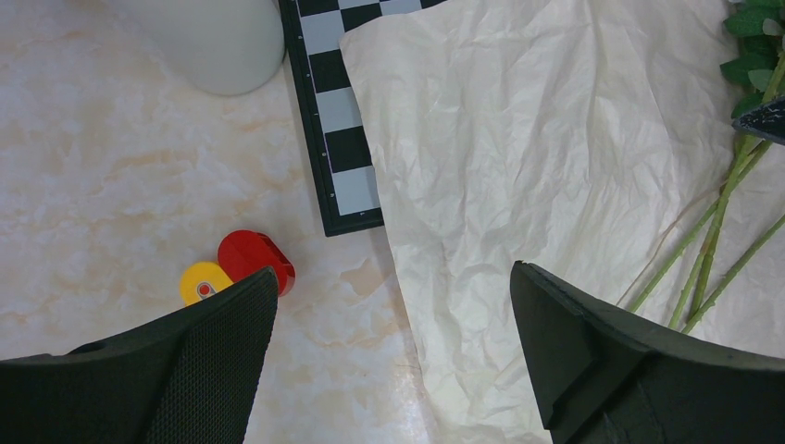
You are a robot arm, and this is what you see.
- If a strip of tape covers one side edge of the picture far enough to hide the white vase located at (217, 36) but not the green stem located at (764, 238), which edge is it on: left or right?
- Left
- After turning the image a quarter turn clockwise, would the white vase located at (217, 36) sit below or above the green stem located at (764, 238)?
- Above
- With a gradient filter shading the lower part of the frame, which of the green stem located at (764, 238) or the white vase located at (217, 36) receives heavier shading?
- The green stem
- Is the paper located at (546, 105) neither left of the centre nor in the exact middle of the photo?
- Yes
